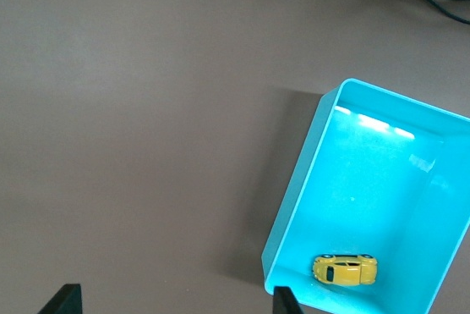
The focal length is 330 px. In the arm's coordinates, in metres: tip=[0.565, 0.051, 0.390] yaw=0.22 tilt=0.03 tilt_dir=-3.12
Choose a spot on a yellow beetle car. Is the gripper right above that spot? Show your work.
Yellow beetle car: pixel (331, 269)
Going straight down, the gripper lands at: (200, 183)
Offset right in the picture ≈ 0.212 m
Offset up in the picture ≈ -0.137 m
Picture right, in the arm's axes = (cos(yaw), sin(yaw)) = (cos(0.22), sin(0.22)) = (0.976, 0.218)
Picture up, in the arm's axes = (-sin(yaw), cos(yaw)) = (-0.218, 0.976)
Move = offset right * picture right + offset up * picture up = 0.212 * (0.976, 0.218) + (-0.137) * (-0.218, 0.976) = (0.237, -0.087) m
Target = tip + move = (0.565, 0.051) + (0.237, -0.087) = (0.802, -0.036) m
Length of the move = sqrt(0.237^2 + (-0.087)^2) = 0.252 m
Lined up (within 0.02 m)? 0.252 >= 0.02, so no
